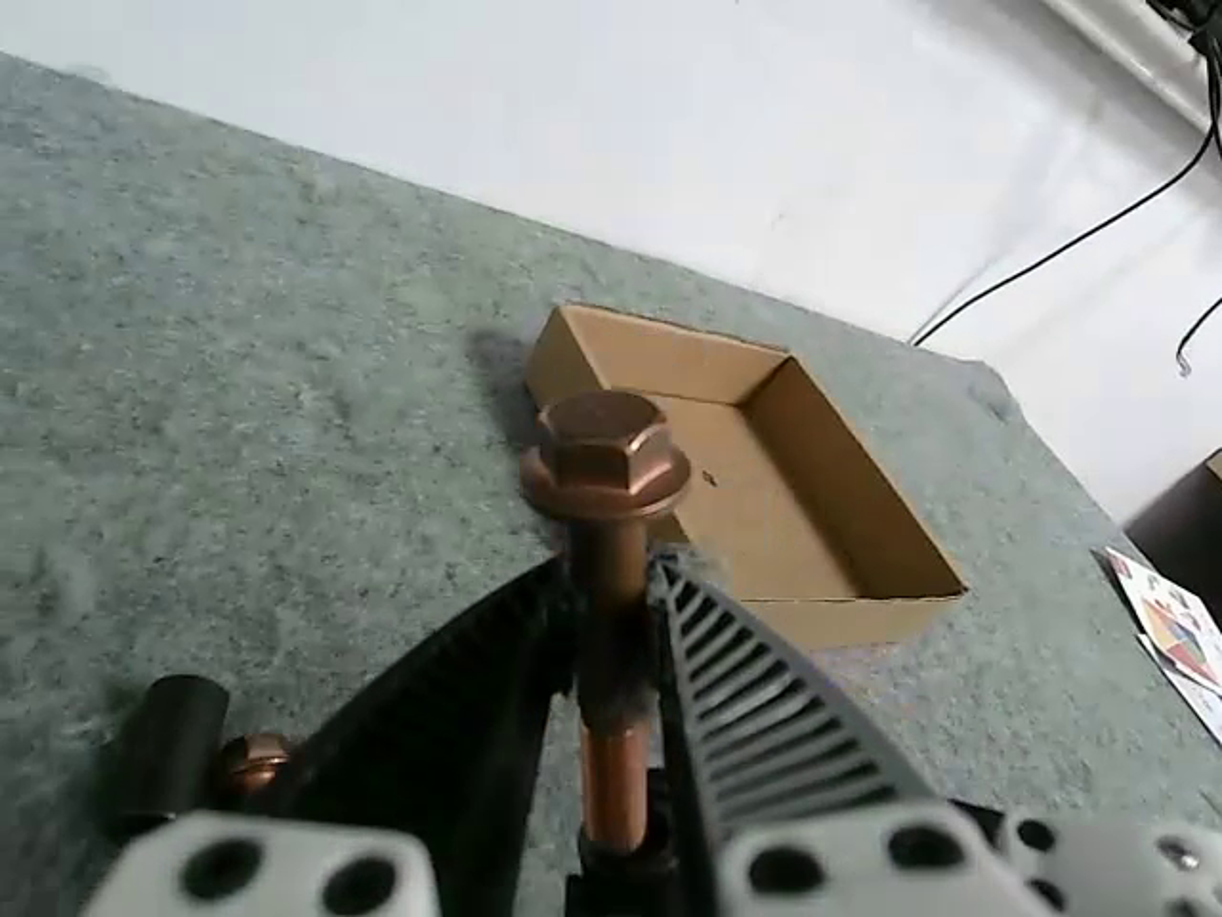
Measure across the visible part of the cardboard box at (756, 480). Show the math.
True size: about 18.8 cm
Opposite edges: (599, 308), (900, 638)
Size in the image = sqrt((900 - 599)^2 + (638 - 308)^2) = 447 px
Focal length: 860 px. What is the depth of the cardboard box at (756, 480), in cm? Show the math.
Depth = focal length * true size / size in the image = 860 * 18.8 / 447 = 36.2 cm
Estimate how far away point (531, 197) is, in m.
0.488
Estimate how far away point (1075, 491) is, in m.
0.641
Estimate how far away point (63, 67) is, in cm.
36.2
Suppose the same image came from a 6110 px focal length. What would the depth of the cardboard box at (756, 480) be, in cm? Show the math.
Depth = focal length * true size / size in the image = 6110 * 18.8 / 447 = 257.0 cm
